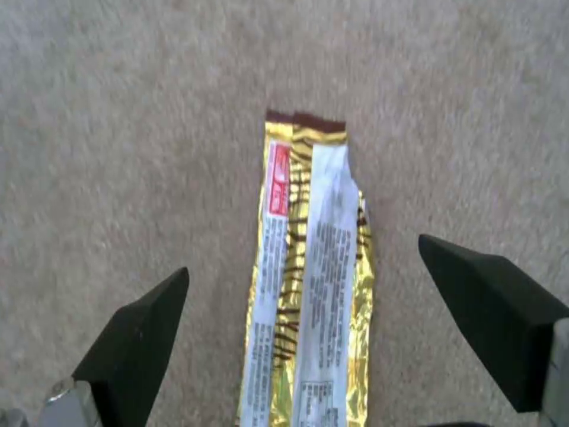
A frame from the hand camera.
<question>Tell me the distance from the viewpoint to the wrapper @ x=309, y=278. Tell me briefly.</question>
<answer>The wrapper @ x=309, y=278 has a depth from the camera of 157 mm.</answer>
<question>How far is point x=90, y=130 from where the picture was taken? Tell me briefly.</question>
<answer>Point x=90, y=130 has a depth from the camera of 177 mm.</answer>
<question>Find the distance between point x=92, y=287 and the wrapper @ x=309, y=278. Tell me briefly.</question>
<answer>Measured point to point, point x=92, y=287 and the wrapper @ x=309, y=278 are 122 mm apart.</answer>
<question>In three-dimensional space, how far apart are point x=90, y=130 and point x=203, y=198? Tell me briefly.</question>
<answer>distance from point x=90, y=130 to point x=203, y=198 is roughly 78 mm</answer>
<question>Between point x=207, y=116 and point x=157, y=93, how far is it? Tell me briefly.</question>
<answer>The distance from point x=157, y=93 to point x=207, y=116 is 34 mm.</answer>
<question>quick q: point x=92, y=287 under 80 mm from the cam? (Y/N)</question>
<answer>N</answer>
